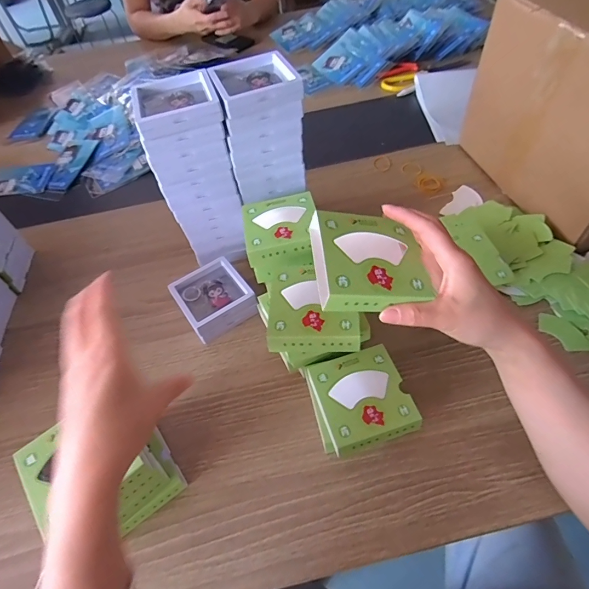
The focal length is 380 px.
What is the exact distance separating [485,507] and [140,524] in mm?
340

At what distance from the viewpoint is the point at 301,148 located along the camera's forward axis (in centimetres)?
46.0

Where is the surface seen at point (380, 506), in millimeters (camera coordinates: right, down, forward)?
(85, 210, 371)

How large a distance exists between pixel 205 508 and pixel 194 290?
0.264 meters

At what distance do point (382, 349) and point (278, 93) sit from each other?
11.64 inches

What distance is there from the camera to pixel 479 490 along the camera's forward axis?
375 millimetres

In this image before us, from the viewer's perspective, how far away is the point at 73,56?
1.106m

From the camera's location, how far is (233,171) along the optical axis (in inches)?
18.23

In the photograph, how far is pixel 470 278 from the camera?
0.993 ft

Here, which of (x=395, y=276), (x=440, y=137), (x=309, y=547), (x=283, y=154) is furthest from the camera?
(x=440, y=137)

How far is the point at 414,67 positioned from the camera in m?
0.894

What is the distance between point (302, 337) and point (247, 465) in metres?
0.161

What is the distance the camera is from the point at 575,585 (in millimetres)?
488

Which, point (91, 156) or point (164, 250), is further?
point (91, 156)

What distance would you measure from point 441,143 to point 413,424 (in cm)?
56.1

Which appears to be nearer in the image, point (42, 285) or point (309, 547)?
point (309, 547)

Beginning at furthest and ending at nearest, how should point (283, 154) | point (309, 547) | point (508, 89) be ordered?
point (508, 89), point (283, 154), point (309, 547)

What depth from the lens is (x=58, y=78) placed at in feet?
3.456

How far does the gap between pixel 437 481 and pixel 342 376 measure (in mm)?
141

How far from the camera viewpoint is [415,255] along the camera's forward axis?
1.059 ft

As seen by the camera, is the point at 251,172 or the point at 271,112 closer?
the point at 271,112

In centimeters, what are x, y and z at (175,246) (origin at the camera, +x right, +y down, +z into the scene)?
(-19.3, -7.7, 60.8)

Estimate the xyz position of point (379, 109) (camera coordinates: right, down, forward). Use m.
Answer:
(0.188, -0.408, 0.842)
